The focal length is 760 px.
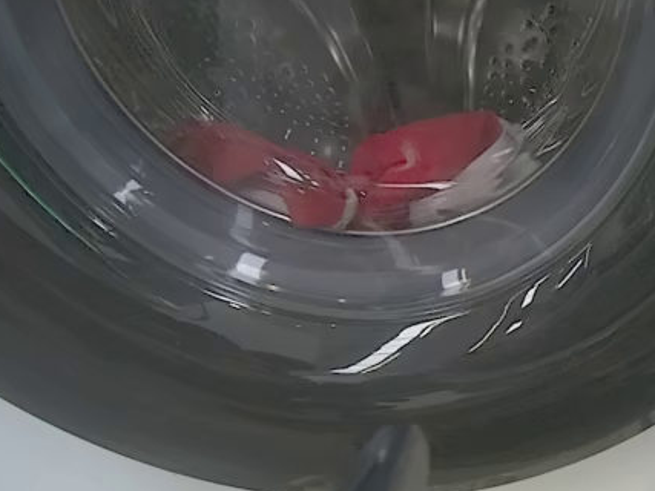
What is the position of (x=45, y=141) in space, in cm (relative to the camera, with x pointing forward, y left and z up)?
(39.4, 12.2, 4.5)

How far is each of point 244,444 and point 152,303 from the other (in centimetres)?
8.3

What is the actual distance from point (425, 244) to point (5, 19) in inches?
8.46

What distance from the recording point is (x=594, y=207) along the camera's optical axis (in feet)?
1.184

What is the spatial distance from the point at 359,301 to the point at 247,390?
73 millimetres

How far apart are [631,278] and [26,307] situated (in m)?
0.273

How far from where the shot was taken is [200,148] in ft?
1.595

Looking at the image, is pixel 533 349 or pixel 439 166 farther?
pixel 439 166

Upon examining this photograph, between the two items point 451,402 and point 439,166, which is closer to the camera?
point 451,402

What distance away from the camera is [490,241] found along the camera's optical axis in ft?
1.327

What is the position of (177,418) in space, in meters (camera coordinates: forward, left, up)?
(0.398, 0.071, -0.086)

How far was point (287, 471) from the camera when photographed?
40.8 centimetres

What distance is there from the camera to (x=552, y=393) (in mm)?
363

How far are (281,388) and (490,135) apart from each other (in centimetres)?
19.5

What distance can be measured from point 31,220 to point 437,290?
7.35 inches

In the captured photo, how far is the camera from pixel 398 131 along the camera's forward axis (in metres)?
0.471

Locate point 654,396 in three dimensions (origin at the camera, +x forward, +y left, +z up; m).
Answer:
(0.348, -0.161, -0.076)

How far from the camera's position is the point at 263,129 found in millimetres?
478

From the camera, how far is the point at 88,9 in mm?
426

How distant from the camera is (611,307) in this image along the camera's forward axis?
343 mm
